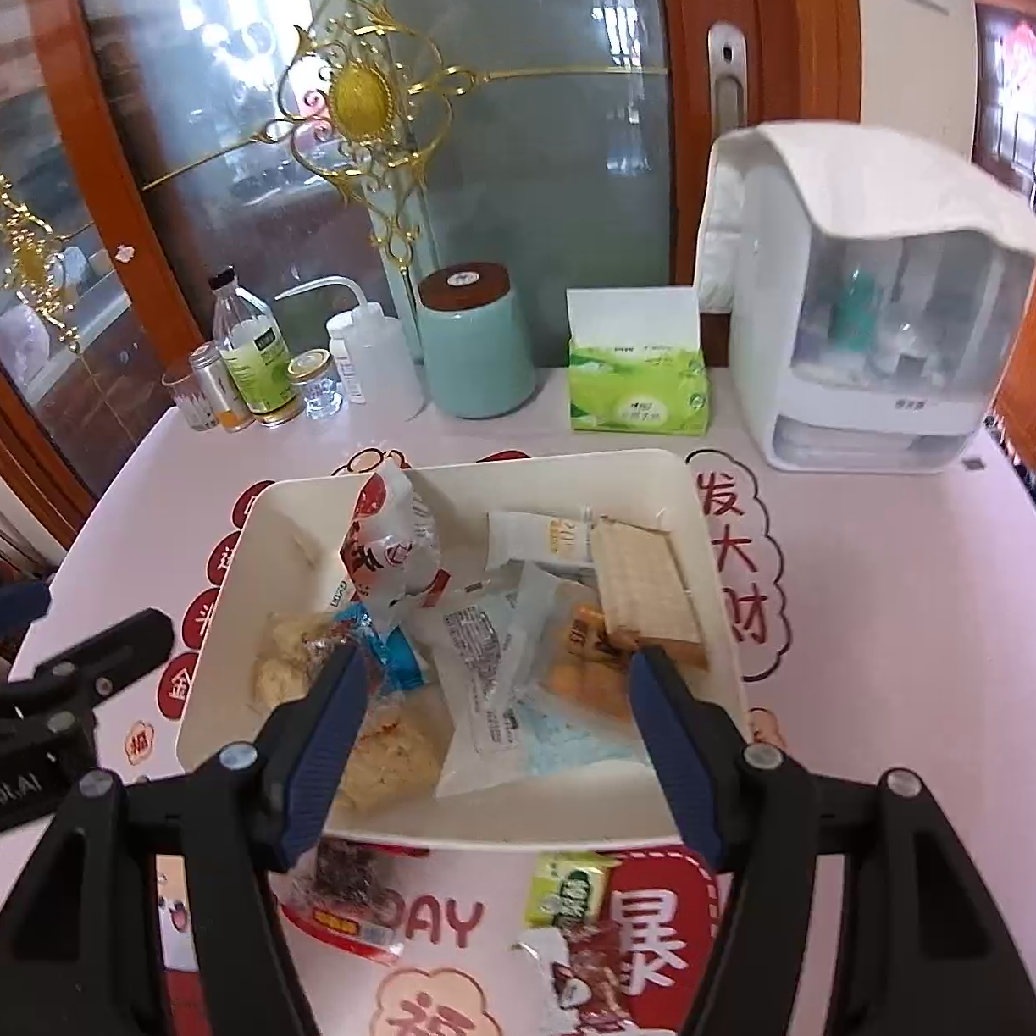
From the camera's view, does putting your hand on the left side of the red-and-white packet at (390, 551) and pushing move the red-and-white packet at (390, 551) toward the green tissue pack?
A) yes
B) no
A
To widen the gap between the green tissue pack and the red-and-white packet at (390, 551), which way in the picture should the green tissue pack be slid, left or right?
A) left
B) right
B
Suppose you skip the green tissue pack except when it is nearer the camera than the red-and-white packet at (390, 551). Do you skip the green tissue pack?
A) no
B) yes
B
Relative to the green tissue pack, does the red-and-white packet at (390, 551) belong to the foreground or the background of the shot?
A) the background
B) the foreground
B
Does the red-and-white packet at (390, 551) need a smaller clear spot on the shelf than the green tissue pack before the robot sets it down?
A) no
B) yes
B
